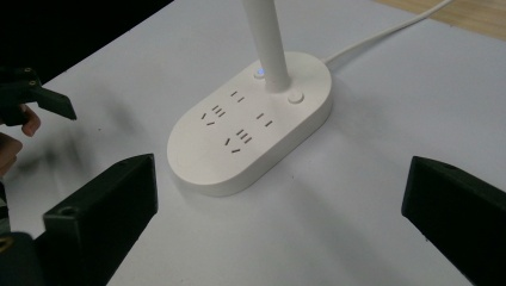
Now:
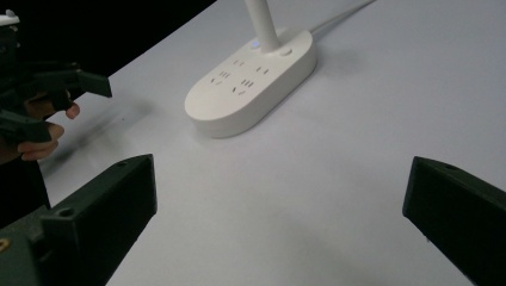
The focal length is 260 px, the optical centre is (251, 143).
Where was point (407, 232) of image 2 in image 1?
out of view
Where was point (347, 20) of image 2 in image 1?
[376, 47]
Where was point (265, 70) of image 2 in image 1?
[268, 121]
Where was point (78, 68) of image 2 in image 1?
[32, 79]
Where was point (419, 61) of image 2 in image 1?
[456, 142]
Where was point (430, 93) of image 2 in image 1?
hidden
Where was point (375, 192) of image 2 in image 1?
out of view
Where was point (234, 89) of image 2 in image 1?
[228, 142]
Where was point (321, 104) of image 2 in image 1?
[330, 176]
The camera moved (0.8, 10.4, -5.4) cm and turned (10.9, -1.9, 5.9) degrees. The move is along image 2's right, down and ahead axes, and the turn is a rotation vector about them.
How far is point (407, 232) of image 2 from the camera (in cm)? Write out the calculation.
In image 1: out of view, so can't triangulate
Depth by eye ≈ 16.7 cm
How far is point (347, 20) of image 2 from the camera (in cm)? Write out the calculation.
In image 1: (376, 47)
Lens distortion: small
Without the rotation = (376, 47) rotated by (-10.9, 1.9, -5.9) degrees = (372, 87)
Parallax in y = 87 - 20 = 67 px
Pixels from centre = 87 - 143 = -56 px
Depth = (focal length × move down - pixels from centre × move ahead) / parallax = (260 × 10.4 - (-56) × (-5.4)) / 67 = (2704 - 302.4) / 67 = 2401.6 / 67 = 35.8 cm
